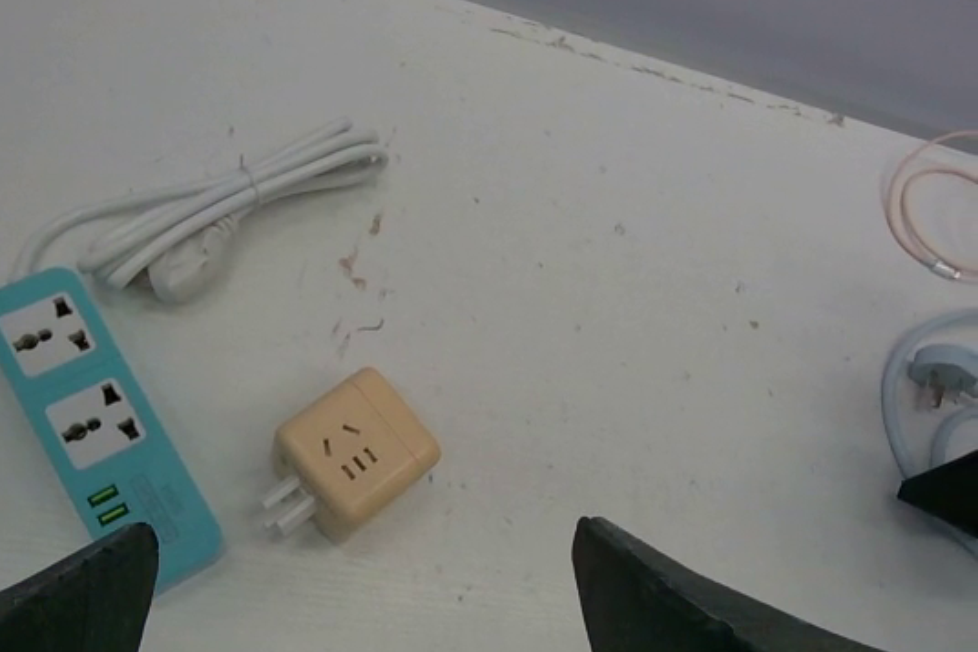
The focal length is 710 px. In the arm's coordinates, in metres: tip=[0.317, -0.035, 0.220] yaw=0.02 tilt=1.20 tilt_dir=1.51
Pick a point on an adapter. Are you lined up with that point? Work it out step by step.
Adapter: at (354, 448)
Where the gripper would land if lowered vertically: (292, 609)
Gap right in the image ≈ 0.019 m
Gap up in the image ≈ 0.065 m
Image right, in the arm's axes = (cos(yaw), sin(yaw)) = (cos(0.02), sin(0.02)) = (1.000, 0.020)
Image up, in the arm's axes = (-sin(yaw), cos(yaw)) = (-0.020, 1.000)
Move = gap right × image right + gap up × image up = 0.019 × (1.000, 0.020) + 0.065 × (-0.020, 1.000) = (0.018, 0.065) m
Goal = tip + move = (0.317, -0.035) + (0.018, 0.065) = (0.335, 0.030) m
Length of the move = √(0.018² + 0.065²) = 0.067 m
Lined up (within 0.02 m)? 0.067 ≥ 0.02, so no
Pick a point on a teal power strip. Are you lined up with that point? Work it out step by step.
Teal power strip: at (124, 475)
Where the gripper would land if lowered vertically: (292, 609)
Gap right in the image ≈ -0.079 m
Gap up in the image ≈ 0.054 m
Image right, in the arm's axes = (cos(yaw), sin(yaw)) = (cos(0.02), sin(0.02)) = (1.000, 0.020)
Image up, in the arm's axes = (-sin(yaw), cos(yaw)) = (-0.020, 1.000)
Move = gap right × image right + gap up × image up = -0.079 × (1.000, 0.020) + 0.054 × (-0.020, 1.000) = (-0.080, 0.052) m
Goal = tip + move = (0.317, -0.035) + (-0.080, 0.052) = (0.237, 0.017) m
Length of the move = √((-0.080)² + 0.052²) = 0.095 m
Lined up (within 0.02 m)? 0.095 ≥ 0.02, so no
